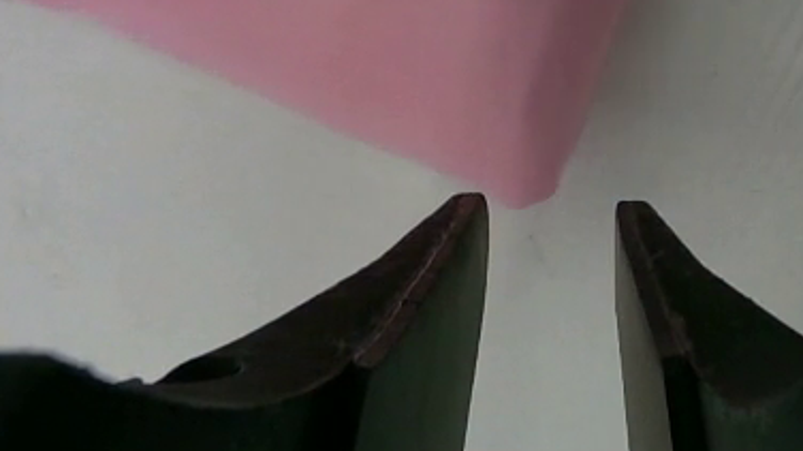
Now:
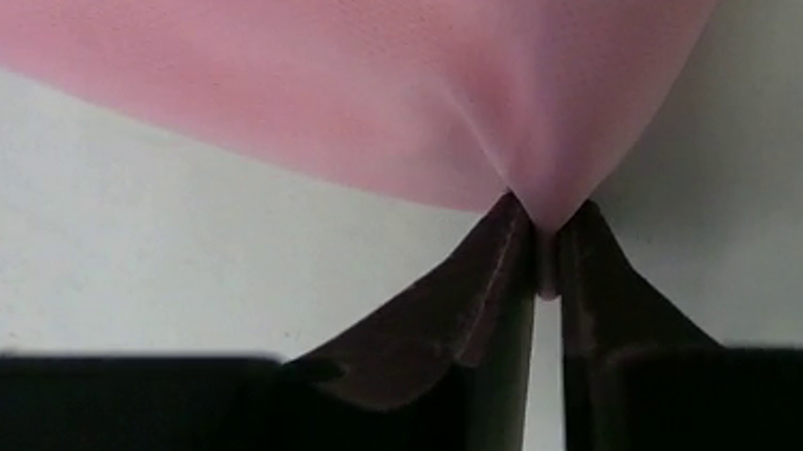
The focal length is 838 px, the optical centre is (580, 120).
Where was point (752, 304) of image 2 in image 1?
[677, 201]
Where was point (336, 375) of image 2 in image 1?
on the gripper
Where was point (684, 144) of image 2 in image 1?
[622, 75]
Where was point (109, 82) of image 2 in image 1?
[165, 43]
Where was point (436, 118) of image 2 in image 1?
[433, 60]
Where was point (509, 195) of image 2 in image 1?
moved
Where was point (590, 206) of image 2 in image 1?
on the gripper
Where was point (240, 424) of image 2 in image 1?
on the gripper
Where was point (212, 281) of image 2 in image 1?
[240, 212]
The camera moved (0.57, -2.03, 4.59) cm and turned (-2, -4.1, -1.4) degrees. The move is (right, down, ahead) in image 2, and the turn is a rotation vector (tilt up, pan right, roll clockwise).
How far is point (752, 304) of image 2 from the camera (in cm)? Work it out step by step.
Match in image 1: (677, 201)
Lens distortion: small
Without the rotation = (677, 201) rotated by (2, 4.1, 1.4) degrees = (736, 175)
Disparity in y = 175 - 304 = -129 px
Pixels from centre = 175 - 120 = 55 px
Depth = (focal length × move down - pixels from centre × move ahead) / disparity = (838 × (-2.03) - 55 × 4.59) / (-129) = (-1701.14 - 252.45) / (-129) = -1953.59 / (-129) = 15.1 cm
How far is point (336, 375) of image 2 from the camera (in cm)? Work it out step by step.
Match in image 1: it moves with the camera, so can't triangulate
Estimated depth ≈ 7.2 cm
